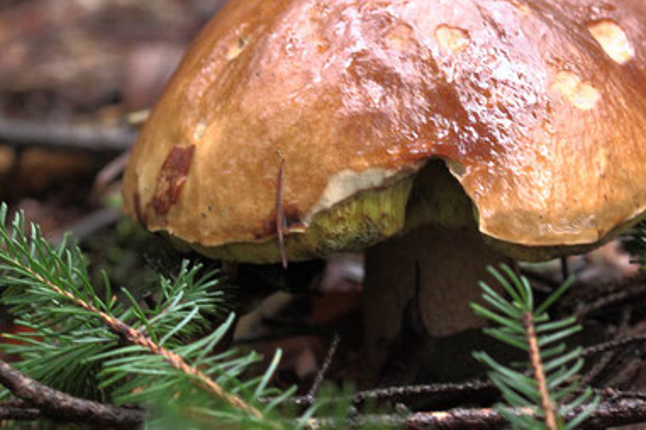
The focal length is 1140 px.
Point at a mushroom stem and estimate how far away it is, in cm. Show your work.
Position in the image: (424, 281)
Opposite edges: (365, 324), (484, 242)
Span in pixels = √((484 − 365)² + (324 − 242)²) = 145 px
Actual span ≈ 3.3 cm
Depth = focal length × actual span ÷ span in pixels = 1140 × 3.3 ÷ 145 = 25.9 cm
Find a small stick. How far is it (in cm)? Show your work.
Position in the image: (280, 214)
Opposite edges: (282, 159), (284, 268)
Span in pixels = √((284 − 282)² + (268 − 159)²) = 109 px
Actual span ≈ 2.0 cm
Depth = focal length × actual span ÷ span in pixels = 1140 × 2.0 ÷ 109 = 20.9 cm
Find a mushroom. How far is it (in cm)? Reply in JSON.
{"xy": [429, 112], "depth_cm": 21.6}
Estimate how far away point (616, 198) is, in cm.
21.4
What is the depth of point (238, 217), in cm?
21.6
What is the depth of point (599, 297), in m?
0.265
